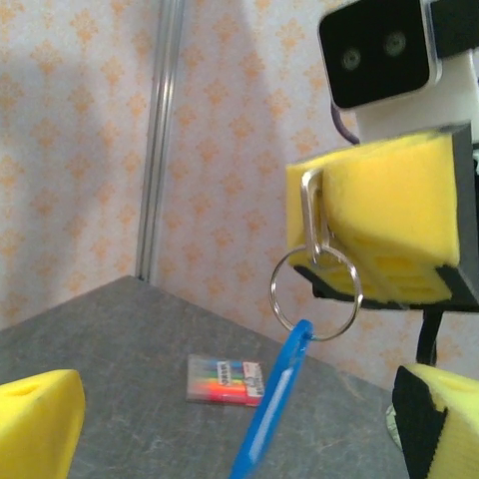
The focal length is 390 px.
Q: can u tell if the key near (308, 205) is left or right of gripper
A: Easy: right.
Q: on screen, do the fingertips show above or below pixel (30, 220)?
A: The fingertips appear below pixel (30, 220) in the picture.
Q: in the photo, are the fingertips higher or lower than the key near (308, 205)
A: In the photo, the fingertips appear lower than the key near (308, 205).
